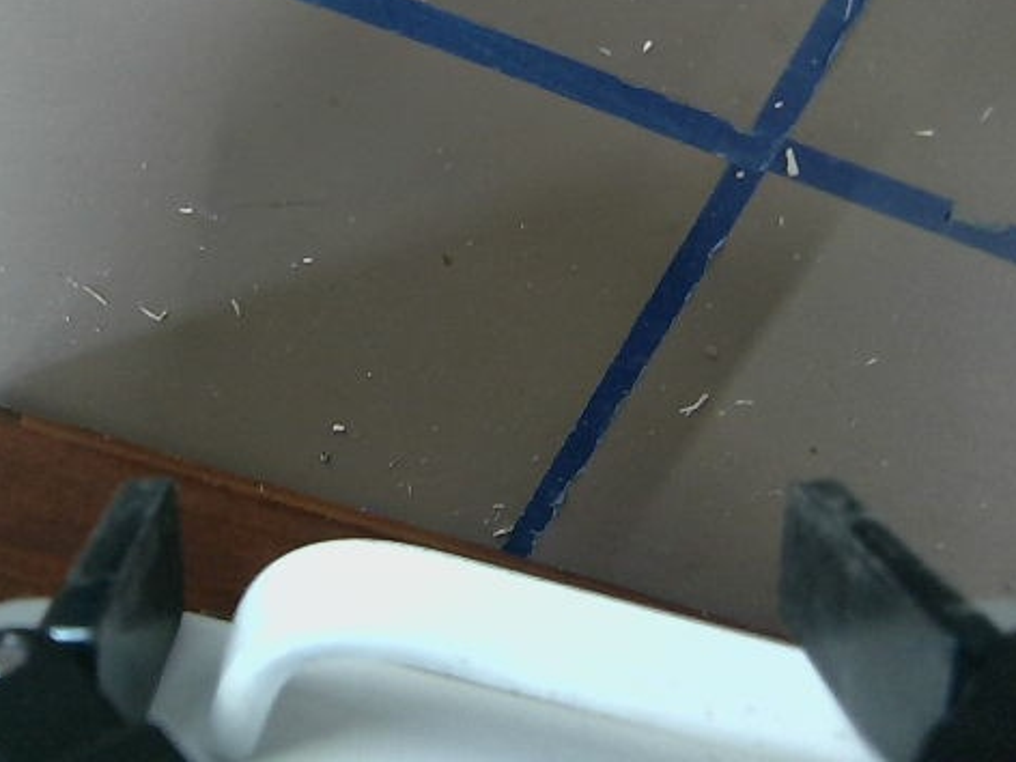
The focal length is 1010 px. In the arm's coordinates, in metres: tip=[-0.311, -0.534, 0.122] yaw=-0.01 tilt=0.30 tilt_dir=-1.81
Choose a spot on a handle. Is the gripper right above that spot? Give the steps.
Handle: pixel (498, 633)
Where the gripper would land: (488, 168)
Gap right in the image: about 0.004 m
Gap up in the image: about -0.052 m
Image right, in the arm's axes = (cos(yaw), sin(yaw)) = (cos(-0.01), sin(-0.01)) = (1.000, -0.010)
Image up, in the arm's axes = (-sin(yaw), cos(yaw)) = (0.010, 1.000)
Move = gap right * image right + gap up * image up = 0.004 * (1.000, -0.010) + (-0.052) * (0.010, 1.000) = (0.003, -0.052) m
New position = tip + move = (-0.311, -0.534) + (0.003, -0.052) = (-0.308, -0.586) m
Length of the move = sqrt(0.003^2 + (-0.052)^2) = 0.052 m
Lined up (within 0.02 m)? 0.052 >= 0.02, so no
